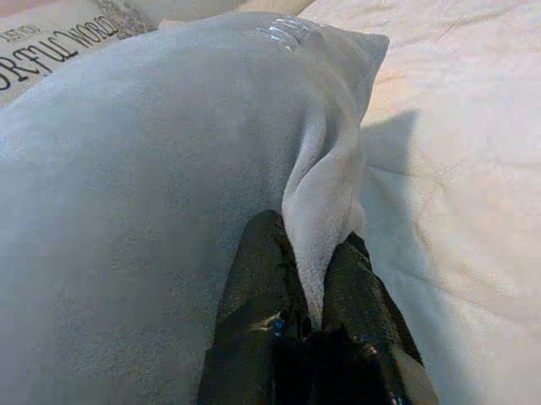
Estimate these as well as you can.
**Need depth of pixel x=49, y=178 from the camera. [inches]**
3.5 in

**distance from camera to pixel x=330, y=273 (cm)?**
7.0 cm

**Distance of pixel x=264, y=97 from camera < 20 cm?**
yes

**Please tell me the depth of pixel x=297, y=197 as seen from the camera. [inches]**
3.4 in

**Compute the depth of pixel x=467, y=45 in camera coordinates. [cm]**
41.2 cm

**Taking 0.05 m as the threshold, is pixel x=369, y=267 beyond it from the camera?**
yes

